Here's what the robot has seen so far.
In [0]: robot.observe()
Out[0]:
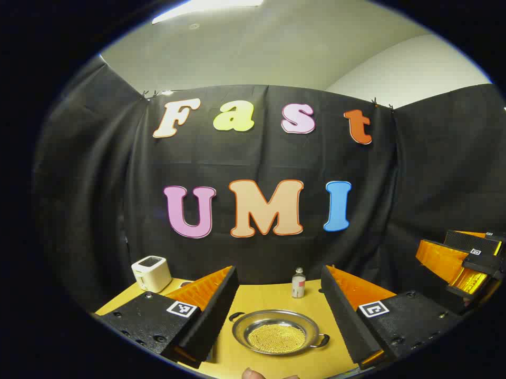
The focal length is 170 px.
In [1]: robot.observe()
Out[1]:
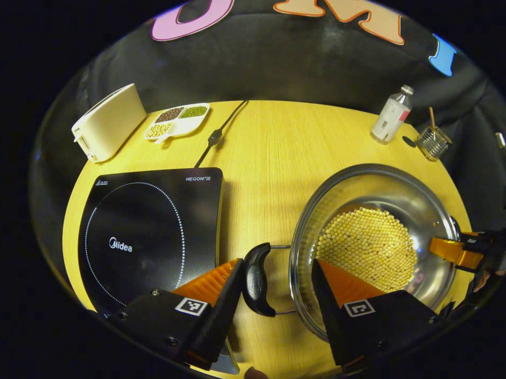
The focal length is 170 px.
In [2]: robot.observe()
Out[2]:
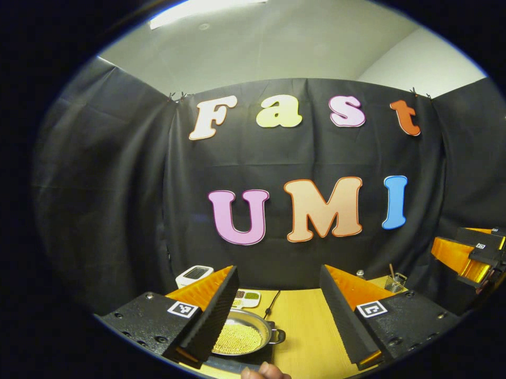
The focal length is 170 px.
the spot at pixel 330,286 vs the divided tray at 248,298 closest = spot at pixel 330,286
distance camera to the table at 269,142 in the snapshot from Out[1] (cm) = 31.0
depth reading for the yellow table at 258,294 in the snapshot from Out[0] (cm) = 67.7
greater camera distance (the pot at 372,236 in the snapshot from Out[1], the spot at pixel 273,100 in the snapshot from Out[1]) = spot at pixel 273,100 in the snapshot from Out[1]
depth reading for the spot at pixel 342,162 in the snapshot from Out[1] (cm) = 27.6
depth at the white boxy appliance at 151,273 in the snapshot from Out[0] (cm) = 58.2
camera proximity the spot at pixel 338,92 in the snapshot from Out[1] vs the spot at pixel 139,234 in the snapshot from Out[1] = spot at pixel 139,234 in the snapshot from Out[1]
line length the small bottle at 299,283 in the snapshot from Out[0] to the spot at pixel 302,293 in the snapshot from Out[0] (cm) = 8.5
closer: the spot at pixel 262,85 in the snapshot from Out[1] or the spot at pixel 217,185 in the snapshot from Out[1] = spot at pixel 217,185 in the snapshot from Out[1]
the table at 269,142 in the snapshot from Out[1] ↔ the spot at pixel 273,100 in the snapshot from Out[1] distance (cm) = 21.4
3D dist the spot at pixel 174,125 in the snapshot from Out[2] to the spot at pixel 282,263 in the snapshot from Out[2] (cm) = 114.3
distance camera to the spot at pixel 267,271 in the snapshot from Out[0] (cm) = 78.4
